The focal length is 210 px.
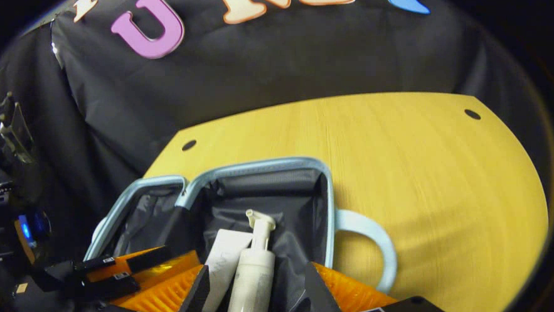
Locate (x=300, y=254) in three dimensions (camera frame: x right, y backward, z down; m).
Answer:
(0.035, -0.233, 0.145)

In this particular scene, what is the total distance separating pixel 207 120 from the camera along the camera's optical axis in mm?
680

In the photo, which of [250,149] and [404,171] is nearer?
[404,171]

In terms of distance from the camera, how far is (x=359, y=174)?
32.5 cm

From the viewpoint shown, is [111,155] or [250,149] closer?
[250,149]

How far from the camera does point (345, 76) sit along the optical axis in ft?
1.725

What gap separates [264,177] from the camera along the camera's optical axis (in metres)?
0.299

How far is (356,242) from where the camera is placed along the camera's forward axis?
0.758ft

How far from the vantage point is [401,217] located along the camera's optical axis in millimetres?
236

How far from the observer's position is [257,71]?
543 mm

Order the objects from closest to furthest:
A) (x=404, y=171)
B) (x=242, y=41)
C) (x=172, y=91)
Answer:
(x=404, y=171), (x=242, y=41), (x=172, y=91)

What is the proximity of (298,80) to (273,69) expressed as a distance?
0.081 m

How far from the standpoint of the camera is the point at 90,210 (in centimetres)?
47.7

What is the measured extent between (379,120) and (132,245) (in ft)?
2.043

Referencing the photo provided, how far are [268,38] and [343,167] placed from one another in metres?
0.433

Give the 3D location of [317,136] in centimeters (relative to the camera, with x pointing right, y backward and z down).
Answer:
(9.1, -44.6, -5.1)

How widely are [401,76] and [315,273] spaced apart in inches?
25.06

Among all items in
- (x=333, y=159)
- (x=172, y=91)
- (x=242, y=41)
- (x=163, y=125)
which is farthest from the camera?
(x=163, y=125)

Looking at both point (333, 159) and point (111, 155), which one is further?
point (111, 155)

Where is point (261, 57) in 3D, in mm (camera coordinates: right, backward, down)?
(-35, -509, -324)

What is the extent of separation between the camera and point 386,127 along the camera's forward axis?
16.06 inches

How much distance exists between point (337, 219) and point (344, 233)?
47 mm

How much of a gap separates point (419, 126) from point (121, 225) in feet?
2.397
